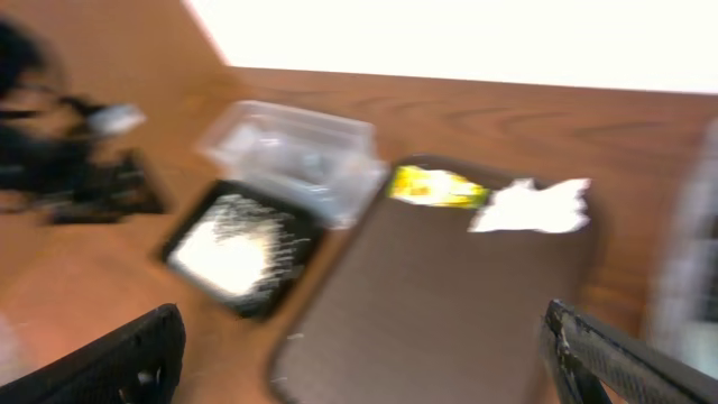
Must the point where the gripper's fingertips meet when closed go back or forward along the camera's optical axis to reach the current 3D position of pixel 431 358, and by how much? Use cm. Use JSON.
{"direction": "forward", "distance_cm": 31.8}

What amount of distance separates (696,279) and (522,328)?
161 millimetres

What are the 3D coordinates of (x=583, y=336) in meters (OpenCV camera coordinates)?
(0.048, 0.029, 0.076)

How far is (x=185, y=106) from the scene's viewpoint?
39.68 inches

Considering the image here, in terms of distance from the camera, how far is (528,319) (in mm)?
402

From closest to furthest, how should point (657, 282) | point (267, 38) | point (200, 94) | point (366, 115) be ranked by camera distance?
point (657, 282) → point (366, 115) → point (267, 38) → point (200, 94)

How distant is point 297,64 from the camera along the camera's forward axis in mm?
902

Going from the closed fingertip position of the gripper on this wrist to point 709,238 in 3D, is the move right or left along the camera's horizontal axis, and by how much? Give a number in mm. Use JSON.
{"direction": "right", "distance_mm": 298}

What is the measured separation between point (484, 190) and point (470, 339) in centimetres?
20.6

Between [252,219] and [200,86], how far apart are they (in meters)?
0.579

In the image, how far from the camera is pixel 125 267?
2.256ft

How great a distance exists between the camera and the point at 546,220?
447 millimetres

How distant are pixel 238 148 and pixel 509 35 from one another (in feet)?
1.705

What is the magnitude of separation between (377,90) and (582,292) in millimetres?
523

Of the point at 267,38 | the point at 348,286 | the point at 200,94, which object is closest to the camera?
the point at 348,286

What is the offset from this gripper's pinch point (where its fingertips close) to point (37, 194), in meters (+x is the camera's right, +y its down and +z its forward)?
(-0.287, -0.040, 0.231)

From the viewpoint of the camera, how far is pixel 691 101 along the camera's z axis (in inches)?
19.50

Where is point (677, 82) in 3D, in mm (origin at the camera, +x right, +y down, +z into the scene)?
(449, -164, 504)

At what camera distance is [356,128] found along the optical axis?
0.557 metres

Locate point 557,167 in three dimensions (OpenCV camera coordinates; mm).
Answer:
(282, -45, 506)

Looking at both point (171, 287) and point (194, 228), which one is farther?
point (194, 228)

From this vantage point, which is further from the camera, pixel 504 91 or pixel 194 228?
pixel 194 228

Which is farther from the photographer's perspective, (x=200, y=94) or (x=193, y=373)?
(x=200, y=94)

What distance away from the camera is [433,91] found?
27.15 inches

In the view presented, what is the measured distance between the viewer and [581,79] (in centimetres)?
56.8

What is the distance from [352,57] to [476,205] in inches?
18.03

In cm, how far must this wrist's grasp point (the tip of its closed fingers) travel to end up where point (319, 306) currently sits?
42.4
